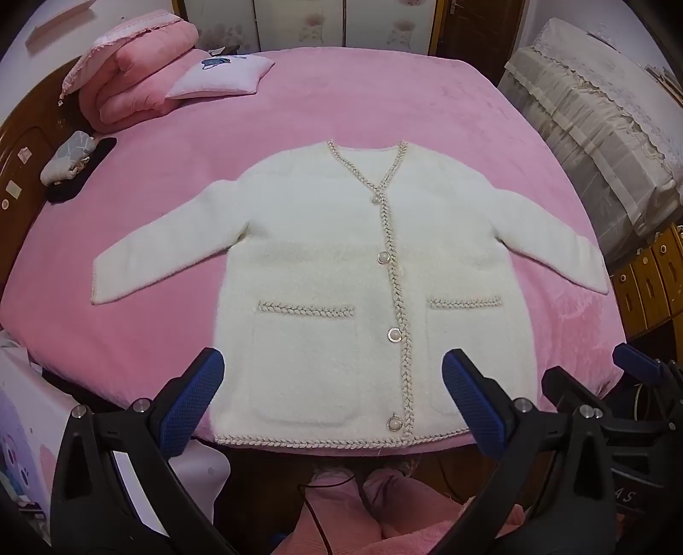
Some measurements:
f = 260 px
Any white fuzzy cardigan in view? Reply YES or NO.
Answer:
YES
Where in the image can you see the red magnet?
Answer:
no red magnet in view
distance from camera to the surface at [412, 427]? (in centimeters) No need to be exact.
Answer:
roughly 39 cm
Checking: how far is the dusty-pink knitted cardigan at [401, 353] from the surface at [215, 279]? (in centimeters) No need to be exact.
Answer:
not in this picture
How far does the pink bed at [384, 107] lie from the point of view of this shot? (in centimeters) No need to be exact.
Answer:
roughly 89 cm
